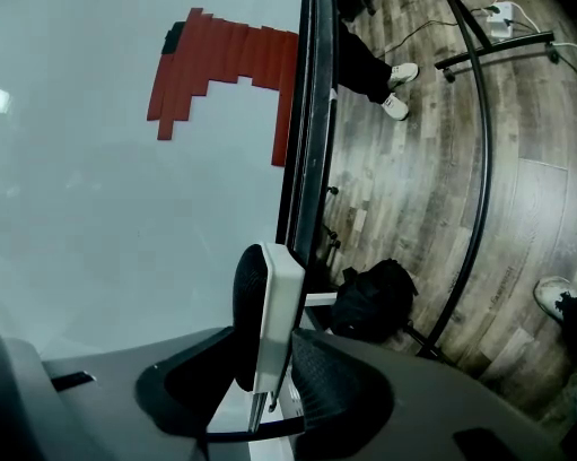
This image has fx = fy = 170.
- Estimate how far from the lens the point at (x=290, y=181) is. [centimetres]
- 11.7 cm.
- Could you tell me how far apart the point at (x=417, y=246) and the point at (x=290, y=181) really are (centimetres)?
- 87.6 cm.
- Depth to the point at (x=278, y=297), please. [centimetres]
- 8.4 cm.
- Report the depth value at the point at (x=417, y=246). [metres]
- 0.733 m.
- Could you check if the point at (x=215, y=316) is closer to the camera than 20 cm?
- Yep.
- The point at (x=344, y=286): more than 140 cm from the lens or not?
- Nope.
